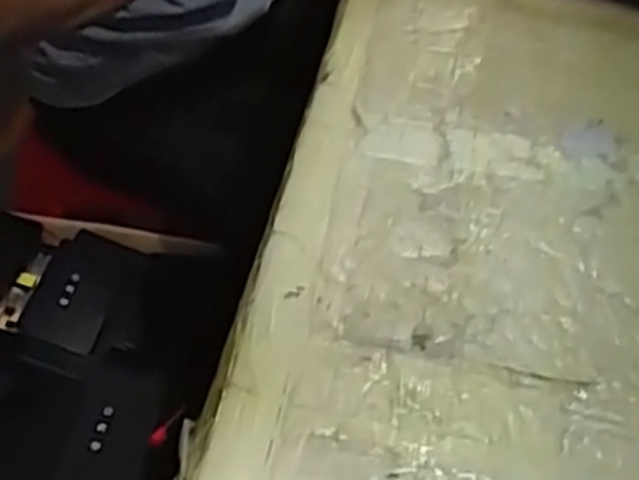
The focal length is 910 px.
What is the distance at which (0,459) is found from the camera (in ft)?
2.406

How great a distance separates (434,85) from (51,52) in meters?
0.473

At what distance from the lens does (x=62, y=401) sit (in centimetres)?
79.8

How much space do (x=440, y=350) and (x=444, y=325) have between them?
1.7 cm

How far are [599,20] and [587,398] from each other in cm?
39.9

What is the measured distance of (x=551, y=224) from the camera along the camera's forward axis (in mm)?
504

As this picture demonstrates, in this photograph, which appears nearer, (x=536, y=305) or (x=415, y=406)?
(x=415, y=406)

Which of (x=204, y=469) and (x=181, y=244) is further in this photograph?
(x=181, y=244)

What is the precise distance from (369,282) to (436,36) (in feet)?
0.888

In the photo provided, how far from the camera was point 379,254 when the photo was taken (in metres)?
0.470

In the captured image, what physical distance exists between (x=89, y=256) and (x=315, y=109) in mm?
462

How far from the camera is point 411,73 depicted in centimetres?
59.6

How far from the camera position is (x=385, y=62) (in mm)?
626

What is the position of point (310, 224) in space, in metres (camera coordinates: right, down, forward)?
(-0.005, -0.008, 0.474)

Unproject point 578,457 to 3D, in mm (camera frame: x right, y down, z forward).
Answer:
(111, 93, 387)

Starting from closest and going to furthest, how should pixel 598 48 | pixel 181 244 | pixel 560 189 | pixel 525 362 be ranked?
pixel 525 362
pixel 560 189
pixel 598 48
pixel 181 244

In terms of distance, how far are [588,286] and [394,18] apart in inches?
12.29

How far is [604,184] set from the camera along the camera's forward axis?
0.536 meters

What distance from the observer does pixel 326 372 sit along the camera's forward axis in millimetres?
411

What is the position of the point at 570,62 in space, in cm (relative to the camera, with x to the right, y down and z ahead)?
(18.4, -13.0, 66.4)

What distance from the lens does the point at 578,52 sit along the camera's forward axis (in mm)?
672

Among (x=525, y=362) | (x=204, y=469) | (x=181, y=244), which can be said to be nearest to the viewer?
(x=204, y=469)
